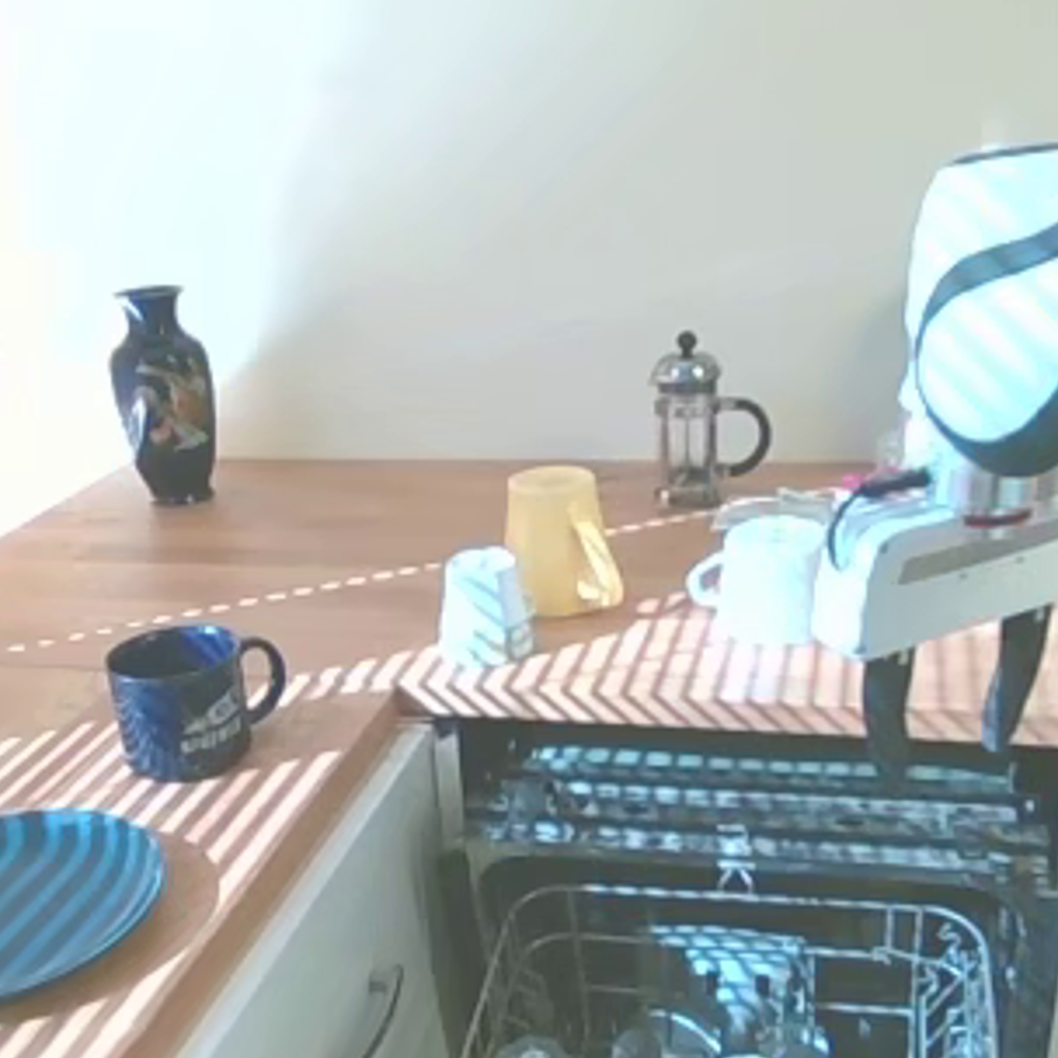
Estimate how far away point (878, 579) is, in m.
0.733
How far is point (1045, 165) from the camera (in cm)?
66.7
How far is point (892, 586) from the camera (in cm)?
74.0
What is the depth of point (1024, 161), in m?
0.669
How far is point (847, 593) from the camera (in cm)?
73.4
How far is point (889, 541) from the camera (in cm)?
72.7
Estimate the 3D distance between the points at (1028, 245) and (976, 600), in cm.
24.7
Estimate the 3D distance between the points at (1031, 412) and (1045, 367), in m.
0.020
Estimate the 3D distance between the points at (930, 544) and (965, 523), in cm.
2.4
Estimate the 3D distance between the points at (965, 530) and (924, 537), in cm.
2.8
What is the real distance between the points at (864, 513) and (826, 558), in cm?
3.2
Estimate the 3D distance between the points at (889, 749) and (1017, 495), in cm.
16.5
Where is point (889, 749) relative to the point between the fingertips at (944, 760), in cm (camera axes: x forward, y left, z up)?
-3.4, 4.4, 0.9
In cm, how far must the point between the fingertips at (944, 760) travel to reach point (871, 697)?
7.8
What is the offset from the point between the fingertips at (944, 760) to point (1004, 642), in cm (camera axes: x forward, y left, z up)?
-0.9, -3.2, 7.2
